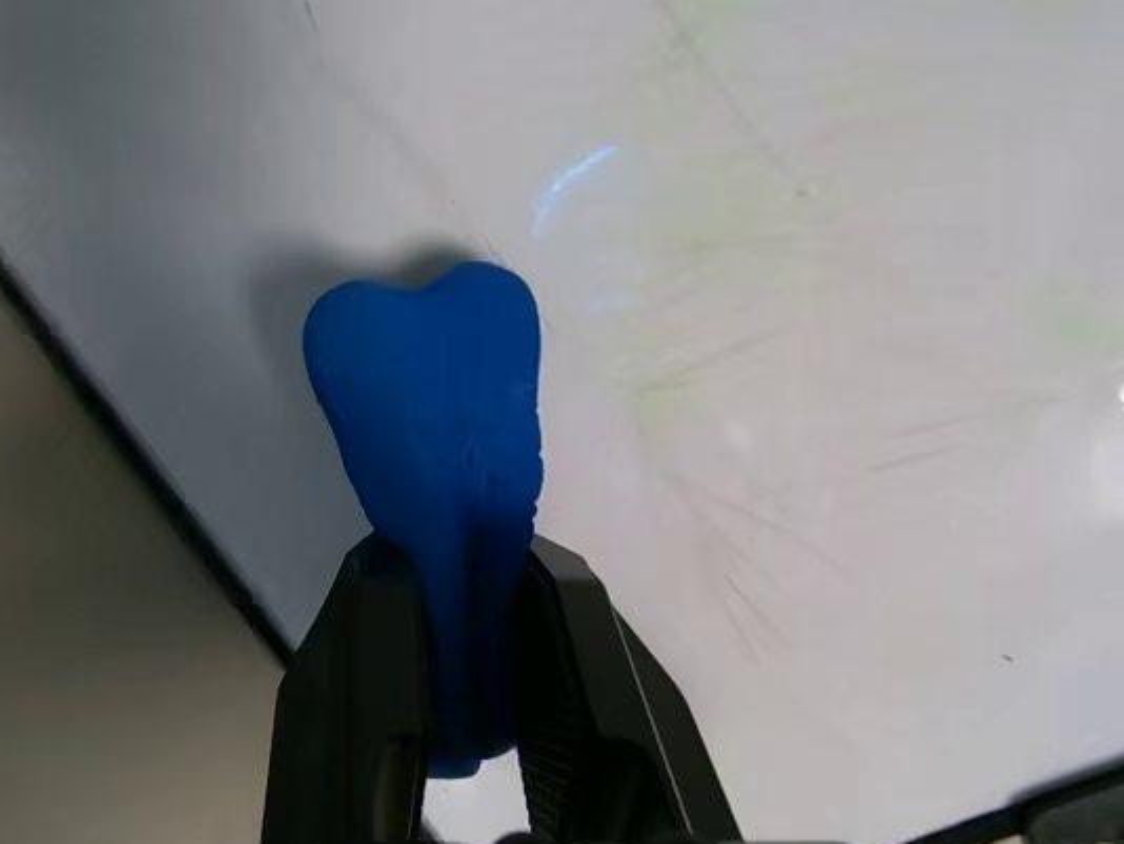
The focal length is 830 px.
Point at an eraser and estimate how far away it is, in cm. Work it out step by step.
Position in the image: (436, 419)
Edges: (413, 286), (488, 756)
Size in the image = √((488 − 413)² + (756 − 286)²) = 476 px
Actual size ≈ 6.8 cm
Depth = focal length × actual size / size in the image = 830 × 6.8 / 476 = 11.9 cm
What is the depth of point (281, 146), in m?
0.13
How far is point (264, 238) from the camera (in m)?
0.14
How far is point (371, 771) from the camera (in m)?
0.08
